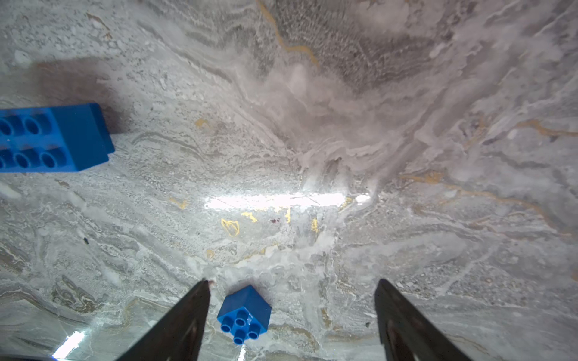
- Distance of the flat blue lego block at <56, 137> relative to the point at <327, 222>?
- Just about 6.3 inches.
- Distance of the point at <303, 25> relative to the point at <439, 319>?
- Just about 9.0 inches.
- Distance of the point at <205, 232> relative to the point at <352, 198>?
- Just about 4.6 inches.
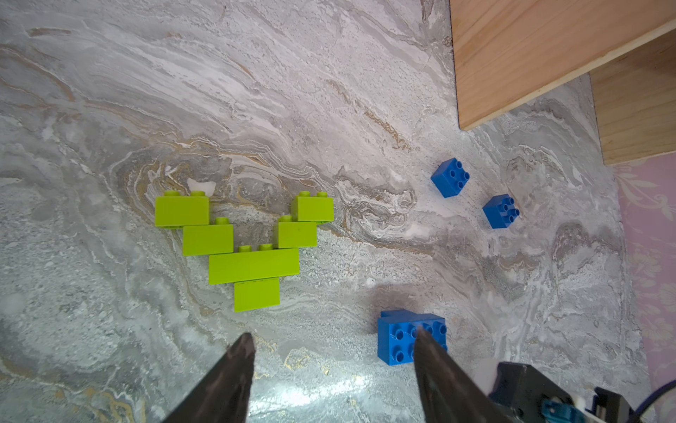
- Distance of the wooden shelf at <531, 54> relative to the point at <561, 70>?
- Just about 1.5 inches.
- Distance of the point at <221, 405> relative to the wide blue block at <398, 341>?
- Just about 6.7 inches.
- Distance of the point at <478, 269> relative to the point at <436, 311>?
- Just about 3.3 inches.
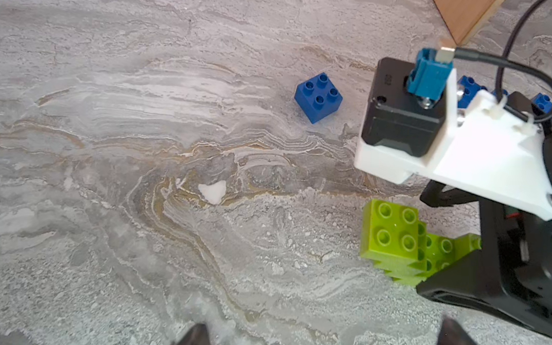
- Distance of the point at <135, 125> relative to the green lego at <397, 228>?
- Just about 8.7 inches.
- Distance of the point at <52, 255> relative to the point at <23, 326>?
- Just about 1.6 inches.
- Distance of the point at <178, 328> relative to the point at <90, 282>?
- Just about 2.6 inches.
